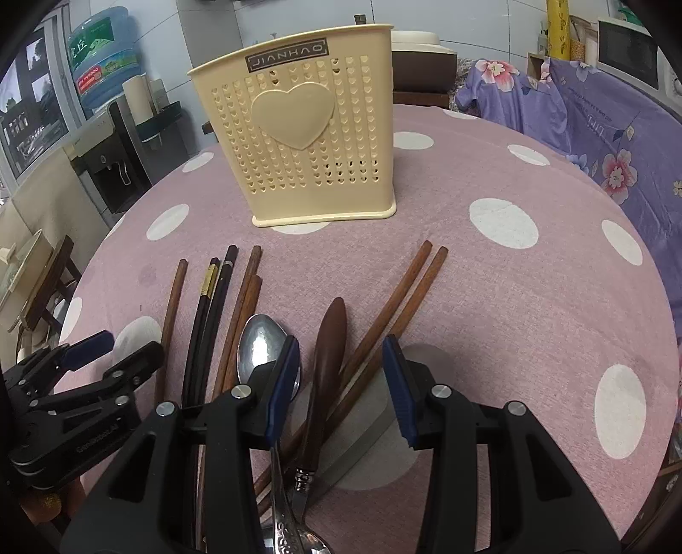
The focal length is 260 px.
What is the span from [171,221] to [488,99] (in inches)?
29.86

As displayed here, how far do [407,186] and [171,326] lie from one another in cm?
24.7

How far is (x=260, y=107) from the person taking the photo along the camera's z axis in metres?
0.15

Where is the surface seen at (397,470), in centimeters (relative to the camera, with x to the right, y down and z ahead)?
(2.8, 9.4, 9.9)

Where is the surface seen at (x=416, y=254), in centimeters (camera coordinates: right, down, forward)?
(5.5, -1.5, 18.3)

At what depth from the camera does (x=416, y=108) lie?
0.43 m

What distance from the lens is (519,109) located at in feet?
1.54

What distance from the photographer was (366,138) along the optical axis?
165 mm

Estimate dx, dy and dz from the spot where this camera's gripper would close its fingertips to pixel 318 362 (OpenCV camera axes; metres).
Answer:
(-0.012, 0.007, -0.004)

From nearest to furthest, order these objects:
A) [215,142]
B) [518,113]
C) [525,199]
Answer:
[525,199] < [518,113] < [215,142]

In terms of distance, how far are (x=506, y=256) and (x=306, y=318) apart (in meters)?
0.15

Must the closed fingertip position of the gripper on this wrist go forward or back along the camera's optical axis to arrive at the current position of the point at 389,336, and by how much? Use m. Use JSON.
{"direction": "back", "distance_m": 0.018}

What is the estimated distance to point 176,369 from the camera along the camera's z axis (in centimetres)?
14.9

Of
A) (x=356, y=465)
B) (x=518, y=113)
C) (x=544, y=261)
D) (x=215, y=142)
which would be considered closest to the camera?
(x=356, y=465)

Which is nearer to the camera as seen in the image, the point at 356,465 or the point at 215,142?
the point at 356,465

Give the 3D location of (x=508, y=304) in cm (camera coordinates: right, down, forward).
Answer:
(11.1, 1.9, 14.7)

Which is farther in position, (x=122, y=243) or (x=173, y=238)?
(x=122, y=243)

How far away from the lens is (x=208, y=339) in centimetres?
15.9

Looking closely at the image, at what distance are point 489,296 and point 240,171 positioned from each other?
0.21 metres

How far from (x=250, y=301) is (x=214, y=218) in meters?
0.14

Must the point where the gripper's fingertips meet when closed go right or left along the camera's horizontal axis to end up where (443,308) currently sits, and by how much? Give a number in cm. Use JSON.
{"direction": "right", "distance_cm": 6.4}

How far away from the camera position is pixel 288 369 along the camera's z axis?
9.3 centimetres

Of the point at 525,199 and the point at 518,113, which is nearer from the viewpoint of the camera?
the point at 525,199

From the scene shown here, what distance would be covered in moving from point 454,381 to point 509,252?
0.377ft

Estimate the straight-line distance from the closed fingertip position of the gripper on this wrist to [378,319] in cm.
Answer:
3.4

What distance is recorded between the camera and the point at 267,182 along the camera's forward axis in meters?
0.20

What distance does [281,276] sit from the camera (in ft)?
0.62
